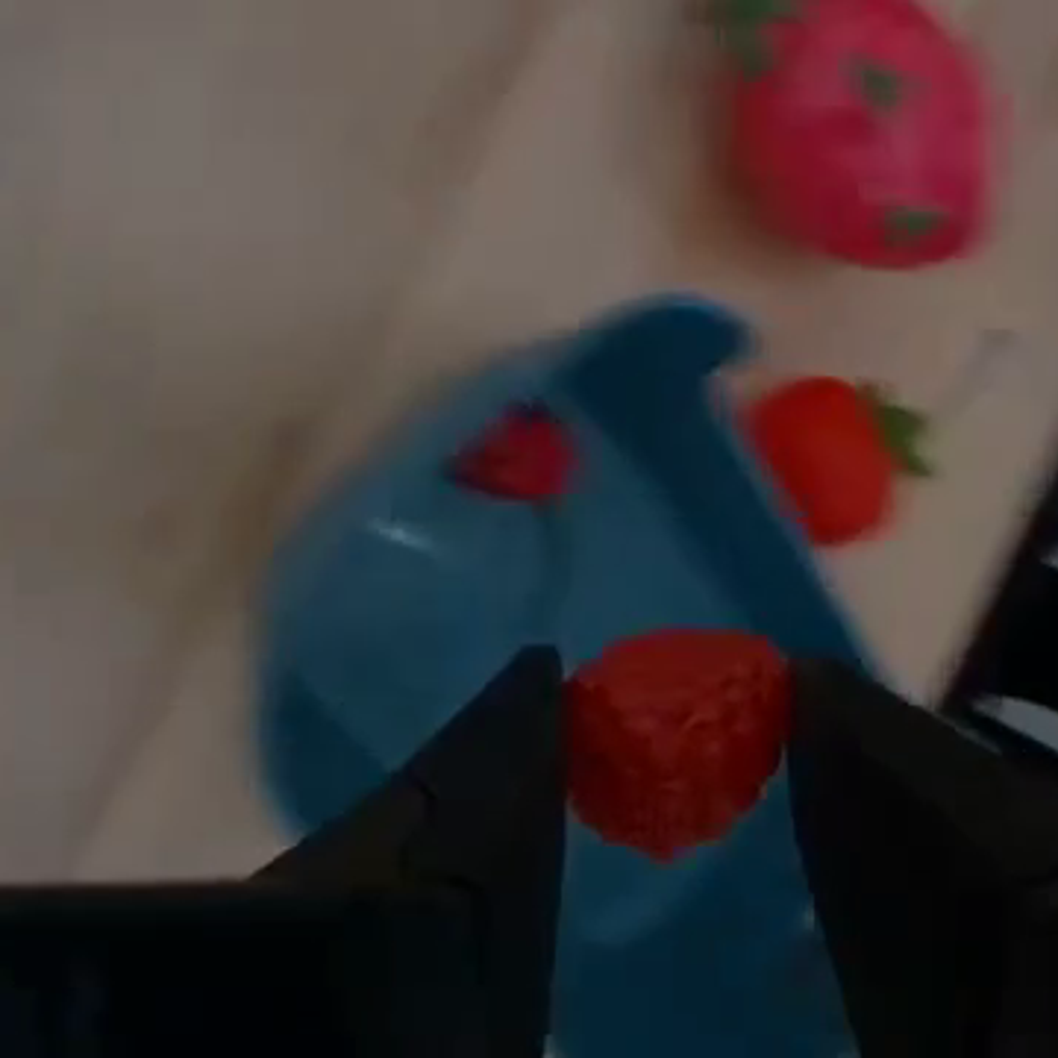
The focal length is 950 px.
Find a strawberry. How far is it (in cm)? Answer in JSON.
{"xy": [680, 695], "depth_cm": 9.7}
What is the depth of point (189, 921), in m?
0.035
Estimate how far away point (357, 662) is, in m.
0.192
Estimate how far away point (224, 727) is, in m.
0.183
